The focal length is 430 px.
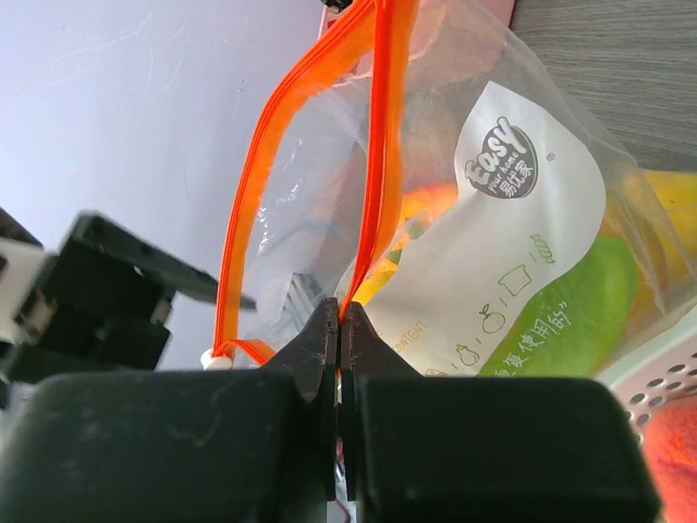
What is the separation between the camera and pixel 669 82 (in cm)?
26.5

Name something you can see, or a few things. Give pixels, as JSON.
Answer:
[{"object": "red-orange zipper", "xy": [376, 163]}]

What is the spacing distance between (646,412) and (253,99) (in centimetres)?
60.7

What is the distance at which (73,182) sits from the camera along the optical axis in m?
0.594

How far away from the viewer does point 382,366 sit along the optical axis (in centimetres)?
8.8

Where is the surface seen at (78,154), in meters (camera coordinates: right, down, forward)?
(-0.373, -0.147, 0.581)

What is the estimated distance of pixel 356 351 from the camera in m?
0.097

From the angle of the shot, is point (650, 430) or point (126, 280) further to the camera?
point (126, 280)

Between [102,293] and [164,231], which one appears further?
[164,231]

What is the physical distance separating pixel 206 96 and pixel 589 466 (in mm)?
669

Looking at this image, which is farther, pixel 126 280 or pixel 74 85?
pixel 74 85

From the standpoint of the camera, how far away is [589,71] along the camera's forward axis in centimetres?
31.4

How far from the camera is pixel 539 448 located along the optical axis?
0.102 ft

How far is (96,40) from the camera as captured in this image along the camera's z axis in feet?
1.745

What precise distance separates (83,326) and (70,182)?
0.419 meters

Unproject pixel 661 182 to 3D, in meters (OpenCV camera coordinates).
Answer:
(0.183, -0.046, 0.248)

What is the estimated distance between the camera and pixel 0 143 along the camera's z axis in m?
0.543

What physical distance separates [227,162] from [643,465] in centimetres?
68.9
